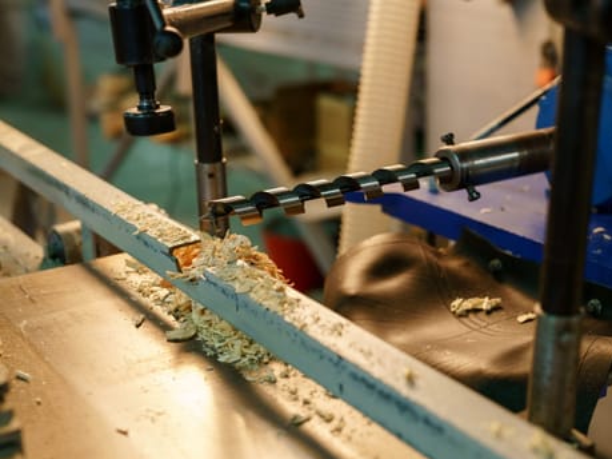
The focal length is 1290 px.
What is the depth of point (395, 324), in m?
1.584
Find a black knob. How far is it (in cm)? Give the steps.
Location: (150, 120)
Edge pixels: (124, 122), (174, 119)
Apparent size = √((174 - 124)² + (122 - 119)²) = 50 px
Physical size ≈ 5.5 cm
Distance = focal length × physical size / apparent size = 1290 × 5.5 / 50 = 141.9 cm
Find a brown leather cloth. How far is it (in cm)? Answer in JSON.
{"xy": [482, 338], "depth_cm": 155.1}
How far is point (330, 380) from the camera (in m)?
1.246
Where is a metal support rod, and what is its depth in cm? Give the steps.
Location: (568, 238)
Edge pixels: (548, 430), (584, 38)
Apparent size = √((584 - 548)² + (430 - 38)²) = 394 px
Physical size ≈ 34.0 cm
Distance = focal length × physical size / apparent size = 1290 × 34.0 / 394 = 111.3 cm
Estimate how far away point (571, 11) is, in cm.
107.2
